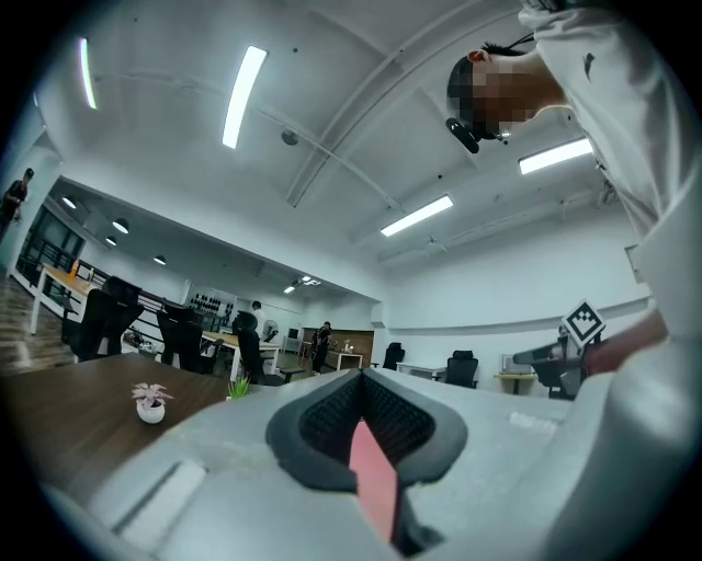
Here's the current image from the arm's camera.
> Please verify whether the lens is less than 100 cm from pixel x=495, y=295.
no
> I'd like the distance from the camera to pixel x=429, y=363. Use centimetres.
~276.6 cm
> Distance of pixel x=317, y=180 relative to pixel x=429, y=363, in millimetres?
~3751 mm
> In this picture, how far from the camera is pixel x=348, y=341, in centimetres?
~460.3 cm
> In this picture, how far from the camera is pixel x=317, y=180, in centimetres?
~234.4 cm
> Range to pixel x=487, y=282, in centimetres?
~229.9 cm
